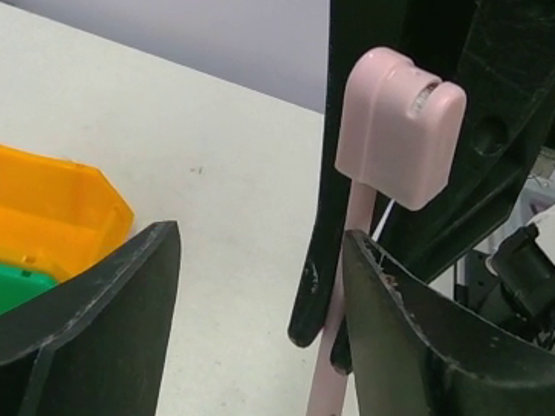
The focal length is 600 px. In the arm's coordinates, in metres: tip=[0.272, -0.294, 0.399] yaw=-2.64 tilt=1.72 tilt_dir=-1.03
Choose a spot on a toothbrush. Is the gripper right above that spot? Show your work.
Toothbrush: at (381, 164)
Spot straight below the gripper: below the picture
Offset right in the picture: about 0.018 m
Offset up in the picture: about -0.008 m (as if seen from straight overhead; perspective puts the point's pixel above the landing spot)
Picture right, in the arm's axes = (cos(yaw), sin(yaw)) = (cos(-2.64), sin(-2.64)) = (-0.877, -0.481)
Picture up, in the arm's axes = (-sin(yaw), cos(yaw)) = (0.481, -0.877)
Move = offset right * picture right + offset up * picture up = 0.018 * (-0.877, -0.481) + (-0.008) * (0.481, -0.877) = (-0.020, -0.002) m
Target = tip + move = (0.272, -0.294) + (-0.020, -0.002) = (0.252, -0.296) m
Length of the move = sqrt((-0.020)^2 + (-0.002)^2) = 0.02010 m
Lined up (within 0.02 m)? 0.02010 >= 0.02, so no
